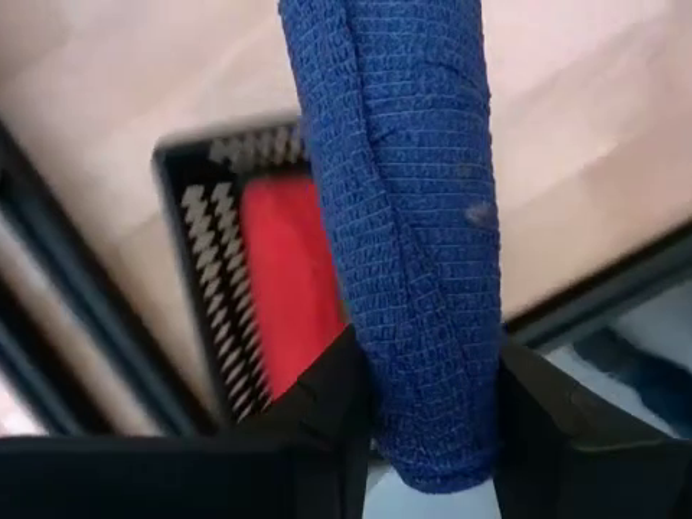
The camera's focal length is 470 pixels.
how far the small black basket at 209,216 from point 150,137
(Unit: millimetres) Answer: Approx. 70mm
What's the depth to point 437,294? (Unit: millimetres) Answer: Approx. 81mm
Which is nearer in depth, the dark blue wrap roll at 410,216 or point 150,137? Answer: The dark blue wrap roll at 410,216
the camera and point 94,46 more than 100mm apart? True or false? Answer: True
